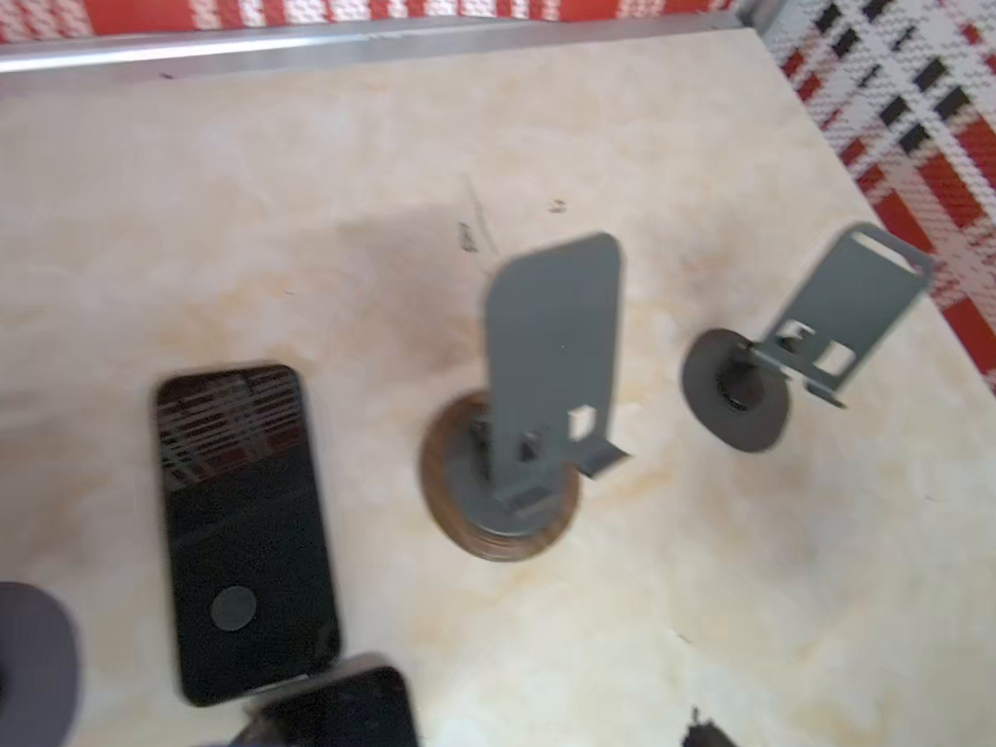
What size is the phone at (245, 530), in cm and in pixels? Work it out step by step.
Real size ~ 14.8 cm
Opposite edges: (227, 370), (263, 687)
Size in the image = sqrt((263 - 227)**2 + (687 - 370)**2) = 319 px
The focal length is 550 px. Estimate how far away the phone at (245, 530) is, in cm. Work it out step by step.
Depth = focal length * real size / size in the image = 550 * 14.8 / 319 = 25.5 cm
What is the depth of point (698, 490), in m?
0.341
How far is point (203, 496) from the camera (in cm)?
26.2
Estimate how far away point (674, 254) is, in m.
0.401
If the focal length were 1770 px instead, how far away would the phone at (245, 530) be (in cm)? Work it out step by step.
Depth = focal length * real size / size in the image = 1770 * 14.8 / 319 = 82.1 cm
